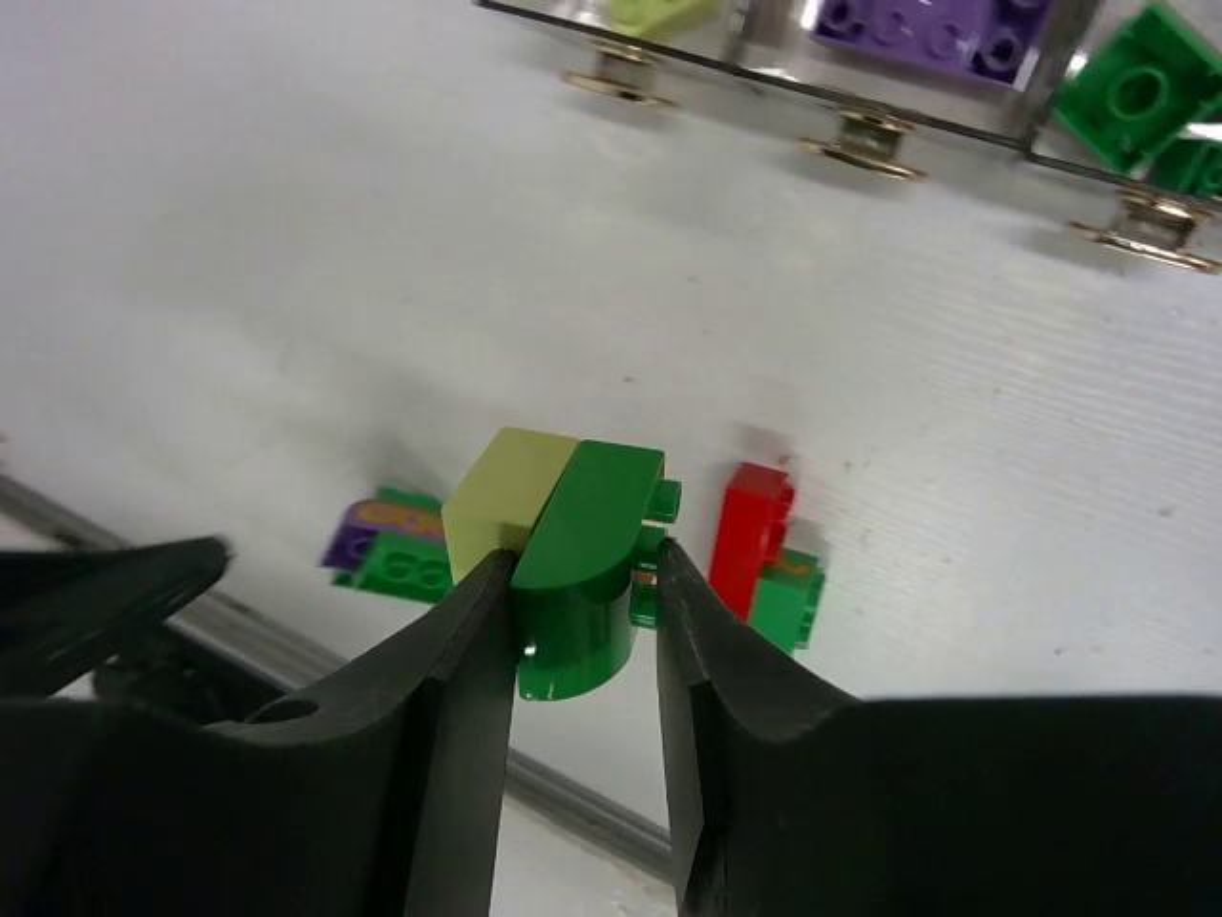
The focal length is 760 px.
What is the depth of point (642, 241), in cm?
29.1
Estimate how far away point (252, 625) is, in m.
0.454
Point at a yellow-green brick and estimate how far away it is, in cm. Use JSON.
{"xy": [493, 511], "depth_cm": 14.8}
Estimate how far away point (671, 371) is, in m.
0.304
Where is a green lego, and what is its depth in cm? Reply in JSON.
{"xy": [1152, 81], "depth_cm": 20.1}
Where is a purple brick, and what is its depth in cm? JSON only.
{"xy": [978, 39], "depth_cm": 21.4}
